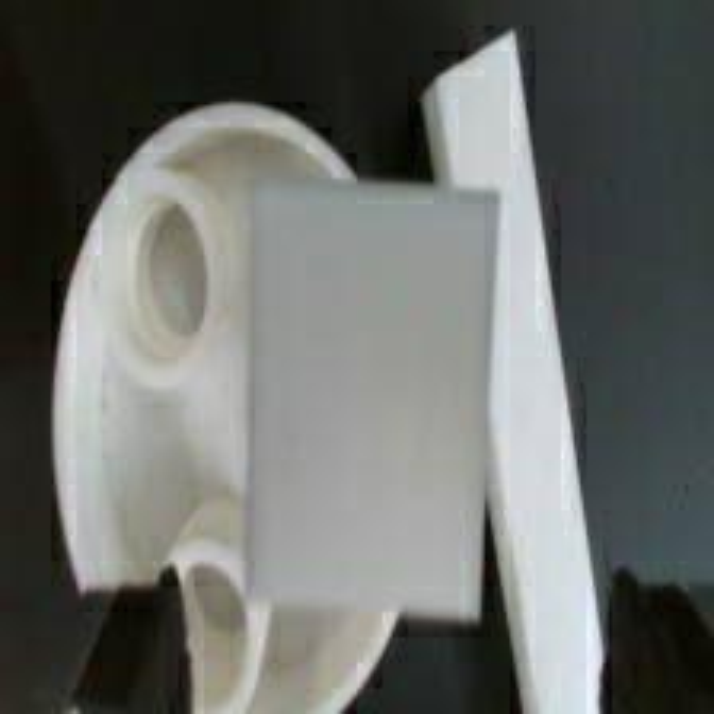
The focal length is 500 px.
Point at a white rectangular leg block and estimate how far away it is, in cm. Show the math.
Position in the image: (371, 304)
Opposite edges: (251, 394), (487, 404)
Span in pixels = √((487 − 251)² + (404 − 394)²) = 236 px
Real span ≈ 3.4 cm
Depth = focal length × real span / span in pixels = 500 × 3.4 / 236 = 7.2 cm
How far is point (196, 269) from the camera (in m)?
0.156
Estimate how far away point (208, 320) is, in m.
0.135
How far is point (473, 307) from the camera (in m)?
0.070
